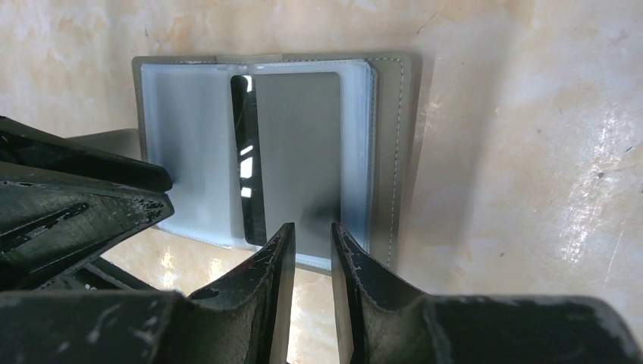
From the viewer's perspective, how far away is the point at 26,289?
5.43 inches

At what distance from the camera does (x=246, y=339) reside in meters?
0.058

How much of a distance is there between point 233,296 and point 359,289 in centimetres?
2.8

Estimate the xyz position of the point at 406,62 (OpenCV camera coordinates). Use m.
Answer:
(0.033, -0.048, 0.128)

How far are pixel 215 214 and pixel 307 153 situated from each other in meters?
0.072

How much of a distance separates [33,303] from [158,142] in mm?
176

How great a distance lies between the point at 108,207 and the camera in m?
0.146

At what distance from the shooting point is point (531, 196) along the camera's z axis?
0.119 meters

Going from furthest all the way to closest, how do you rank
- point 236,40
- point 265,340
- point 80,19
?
1. point 80,19
2. point 236,40
3. point 265,340

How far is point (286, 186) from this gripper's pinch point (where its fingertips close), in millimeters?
25

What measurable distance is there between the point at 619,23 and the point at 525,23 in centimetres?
2.5

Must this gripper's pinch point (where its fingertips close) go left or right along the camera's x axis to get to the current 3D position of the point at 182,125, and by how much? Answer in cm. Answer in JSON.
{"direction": "left", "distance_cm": 7.3}

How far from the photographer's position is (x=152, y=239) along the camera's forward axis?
0.233 meters

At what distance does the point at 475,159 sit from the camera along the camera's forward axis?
12.5cm

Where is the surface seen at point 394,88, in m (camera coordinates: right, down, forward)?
(0.029, -0.038, 0.129)

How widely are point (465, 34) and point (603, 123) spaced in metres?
0.054

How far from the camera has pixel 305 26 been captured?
0.145 m

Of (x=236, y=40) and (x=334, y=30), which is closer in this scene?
(x=334, y=30)

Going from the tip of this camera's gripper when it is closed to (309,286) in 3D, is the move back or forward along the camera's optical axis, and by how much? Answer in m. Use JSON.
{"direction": "forward", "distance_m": 0.026}

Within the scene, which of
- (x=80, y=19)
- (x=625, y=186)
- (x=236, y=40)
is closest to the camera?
(x=625, y=186)

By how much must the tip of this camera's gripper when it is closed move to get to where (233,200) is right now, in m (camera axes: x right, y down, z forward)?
(-0.043, -0.012, 0.025)

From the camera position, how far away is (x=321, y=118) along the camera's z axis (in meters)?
0.139

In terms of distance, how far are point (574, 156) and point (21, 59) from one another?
0.377 meters

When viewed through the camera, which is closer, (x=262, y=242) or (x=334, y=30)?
(x=334, y=30)

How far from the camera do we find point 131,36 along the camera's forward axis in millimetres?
199

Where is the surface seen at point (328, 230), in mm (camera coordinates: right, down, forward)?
(3, 22, 153)

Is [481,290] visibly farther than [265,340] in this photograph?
Yes
